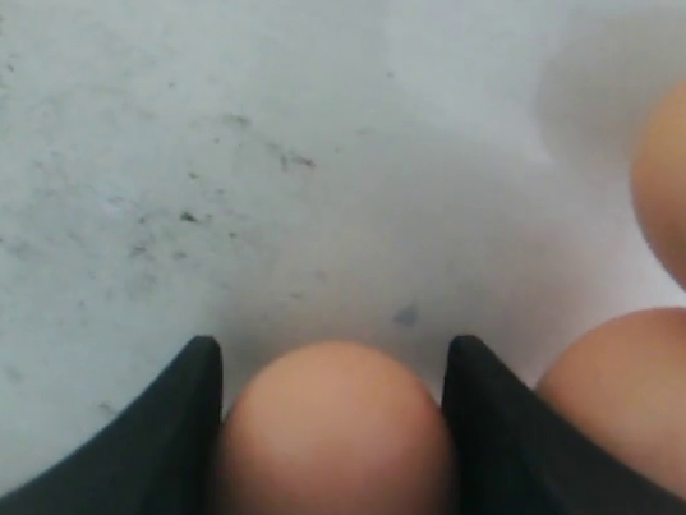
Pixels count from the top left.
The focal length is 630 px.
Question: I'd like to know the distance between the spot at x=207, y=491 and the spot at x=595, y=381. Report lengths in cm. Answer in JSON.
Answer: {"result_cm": 6.1}

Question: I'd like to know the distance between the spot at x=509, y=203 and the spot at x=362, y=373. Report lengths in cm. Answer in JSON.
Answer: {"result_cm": 4.0}

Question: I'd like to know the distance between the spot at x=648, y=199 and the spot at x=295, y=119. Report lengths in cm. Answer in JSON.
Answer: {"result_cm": 5.5}

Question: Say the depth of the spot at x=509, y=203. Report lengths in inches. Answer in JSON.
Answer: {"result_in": 4.4}

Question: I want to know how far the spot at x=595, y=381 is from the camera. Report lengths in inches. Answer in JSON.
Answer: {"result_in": 3.8}

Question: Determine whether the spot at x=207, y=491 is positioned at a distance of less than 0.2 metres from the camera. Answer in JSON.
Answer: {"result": true}

